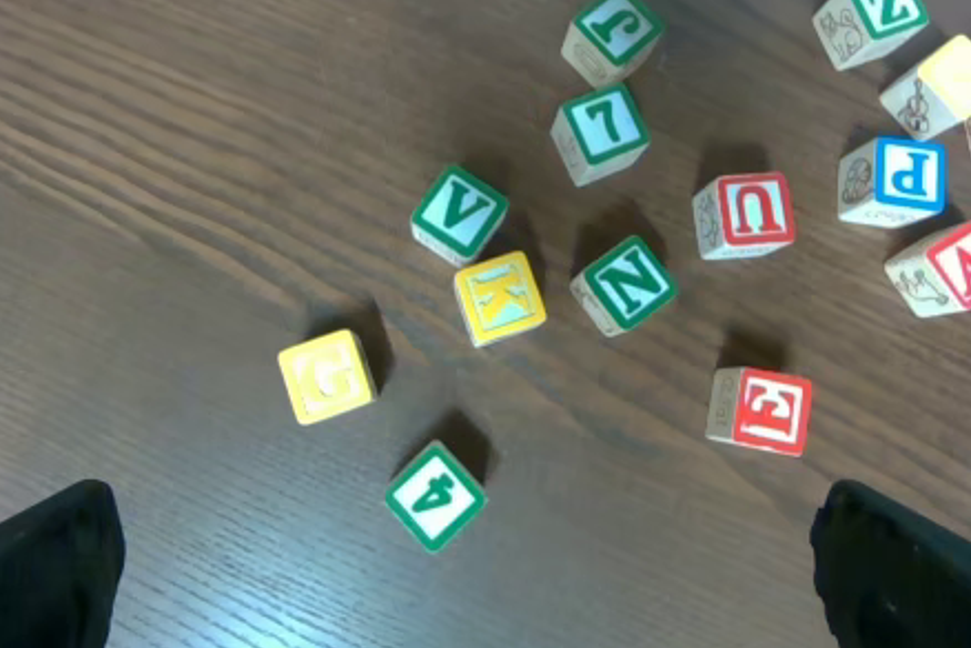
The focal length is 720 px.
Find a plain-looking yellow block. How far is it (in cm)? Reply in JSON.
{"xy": [320, 365], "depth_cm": 28.2}
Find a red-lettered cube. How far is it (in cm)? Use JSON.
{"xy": [759, 411], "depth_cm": 28.3}
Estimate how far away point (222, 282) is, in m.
0.32
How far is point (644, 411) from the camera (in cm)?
31.1
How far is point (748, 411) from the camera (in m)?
0.28
